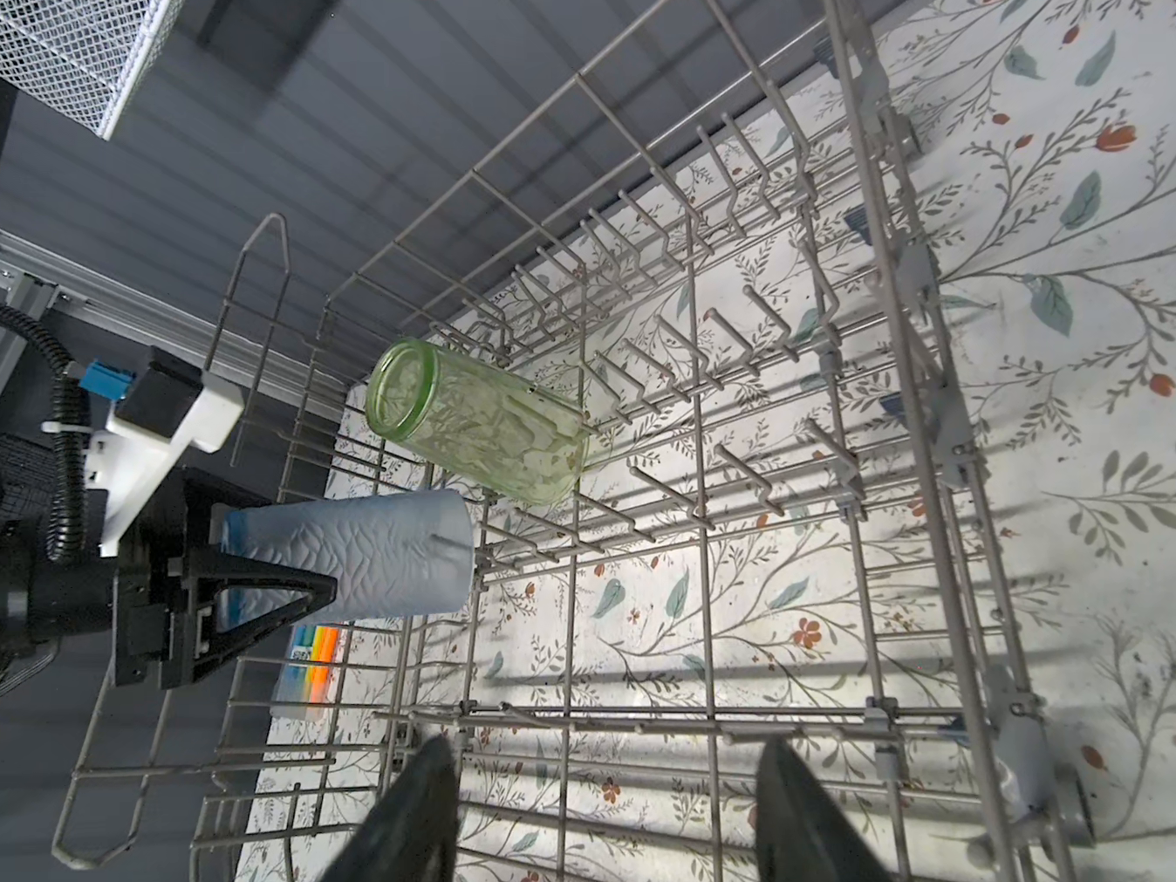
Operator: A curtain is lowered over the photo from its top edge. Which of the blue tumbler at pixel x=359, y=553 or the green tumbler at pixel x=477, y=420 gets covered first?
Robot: the green tumbler
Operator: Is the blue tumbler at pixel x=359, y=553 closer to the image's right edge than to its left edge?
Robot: no
